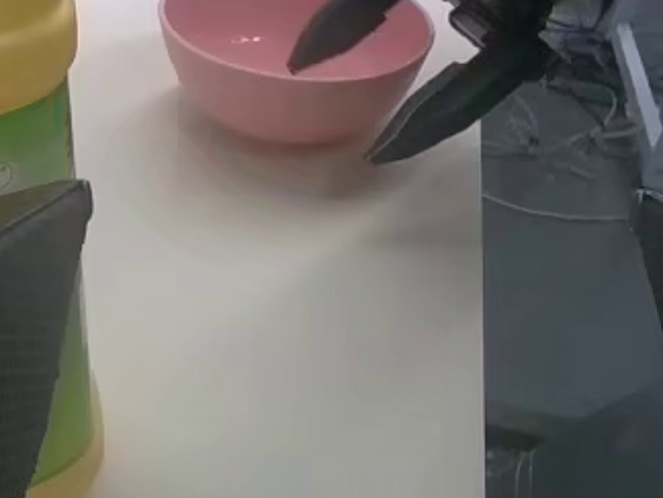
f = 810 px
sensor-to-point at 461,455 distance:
0.279 meters.
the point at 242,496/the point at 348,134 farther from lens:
The point at 348,134.
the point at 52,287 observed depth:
0.088 meters.
